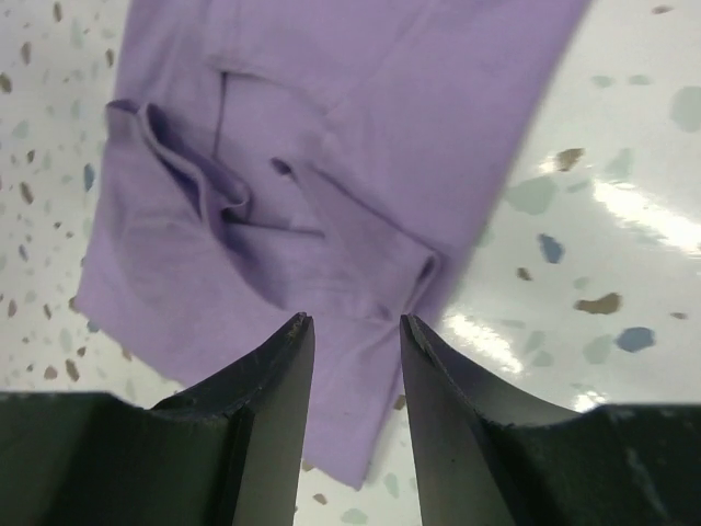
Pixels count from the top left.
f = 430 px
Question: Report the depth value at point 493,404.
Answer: 73mm

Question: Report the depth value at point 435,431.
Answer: 84mm

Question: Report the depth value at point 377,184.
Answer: 240mm

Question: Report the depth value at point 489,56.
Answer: 207mm

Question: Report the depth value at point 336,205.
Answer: 219mm

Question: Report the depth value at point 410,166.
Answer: 231mm

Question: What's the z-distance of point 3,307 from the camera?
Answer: 414mm

